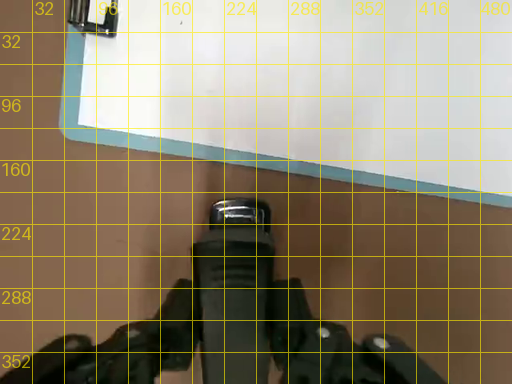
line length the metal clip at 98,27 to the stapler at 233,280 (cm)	16.6
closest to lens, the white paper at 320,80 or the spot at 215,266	spot at 215,266
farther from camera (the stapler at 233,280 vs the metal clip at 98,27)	metal clip
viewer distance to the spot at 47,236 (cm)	19.7
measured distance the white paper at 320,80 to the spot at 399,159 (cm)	7.3
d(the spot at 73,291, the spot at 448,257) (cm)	25.5
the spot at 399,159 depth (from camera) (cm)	20.4
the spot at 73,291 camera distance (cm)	20.2
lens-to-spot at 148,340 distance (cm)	9.8
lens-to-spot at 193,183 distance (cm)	19.9
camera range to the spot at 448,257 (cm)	21.4
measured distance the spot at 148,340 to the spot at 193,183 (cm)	11.4
